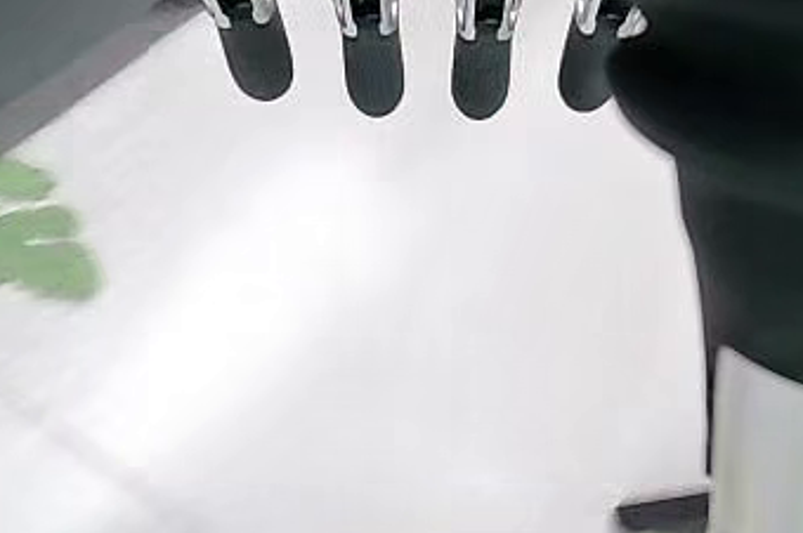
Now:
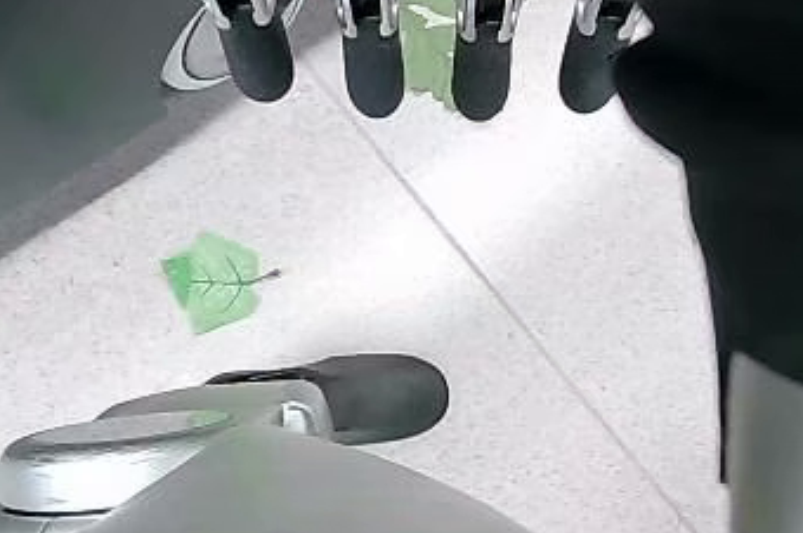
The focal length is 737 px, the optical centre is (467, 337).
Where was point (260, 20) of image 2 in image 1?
on the gripper
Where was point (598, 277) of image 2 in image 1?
[244, 444]
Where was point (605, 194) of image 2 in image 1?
[235, 359]
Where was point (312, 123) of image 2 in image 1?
out of view
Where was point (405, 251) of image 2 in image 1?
[4, 471]
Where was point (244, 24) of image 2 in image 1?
on the gripper
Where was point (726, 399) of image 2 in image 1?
on the gripper
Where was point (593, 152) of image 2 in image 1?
[214, 320]
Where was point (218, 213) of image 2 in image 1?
out of view
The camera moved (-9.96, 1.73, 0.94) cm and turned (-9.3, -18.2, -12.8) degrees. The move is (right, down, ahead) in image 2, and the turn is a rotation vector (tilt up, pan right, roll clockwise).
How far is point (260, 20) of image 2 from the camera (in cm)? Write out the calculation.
Same point in image 1: it moves with the camera, so can't triangulate
Depth: about 15.7 cm
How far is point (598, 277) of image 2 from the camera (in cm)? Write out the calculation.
Same point in image 1: (244, 444)
Lens distortion: small
With the camera's turn undone = (244, 444) rotated by (9.3, 18.2, 12.8) degrees = (480, 298)
Shift in x = 480 - 598 = -118 px
Pixels from centre = 480 - 467 = 13 px
Depth = (focal length * move right - pixels from centre * move ahead) / shift = (737 * (-9.96) - 13 * 0.94) / (-118) = (-7340.52 - 12.22) / (-118) = -7352.74 / (-118) = 62.3 cm
